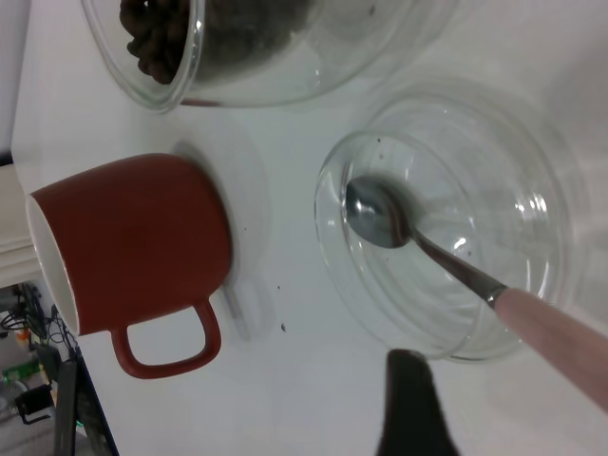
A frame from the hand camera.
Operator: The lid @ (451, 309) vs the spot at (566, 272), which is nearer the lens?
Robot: spot at (566, 272)
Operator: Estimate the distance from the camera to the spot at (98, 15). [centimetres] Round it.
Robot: 18
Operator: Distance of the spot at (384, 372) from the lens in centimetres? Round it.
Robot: 25
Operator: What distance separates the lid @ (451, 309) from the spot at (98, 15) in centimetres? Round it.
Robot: 15
